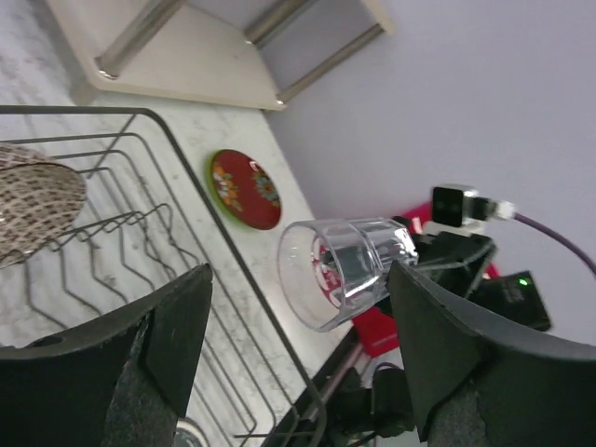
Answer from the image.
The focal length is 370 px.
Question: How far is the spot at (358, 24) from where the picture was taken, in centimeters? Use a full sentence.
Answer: The range from the camera to the spot at (358, 24) is 76.1 cm.

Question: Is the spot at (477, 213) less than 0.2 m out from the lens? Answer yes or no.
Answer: no

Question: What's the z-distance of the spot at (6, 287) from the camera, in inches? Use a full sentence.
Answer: The camera is separated from the spot at (6, 287) by 12.6 in.

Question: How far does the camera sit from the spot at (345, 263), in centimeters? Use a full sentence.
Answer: From the viewpoint of this photo, the spot at (345, 263) is 25.1 cm away.

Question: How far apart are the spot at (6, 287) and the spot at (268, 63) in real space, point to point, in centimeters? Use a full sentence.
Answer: Between the spot at (6, 287) and the spot at (268, 63), the distance is 72.6 cm.

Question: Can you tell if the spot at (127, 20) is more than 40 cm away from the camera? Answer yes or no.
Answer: yes

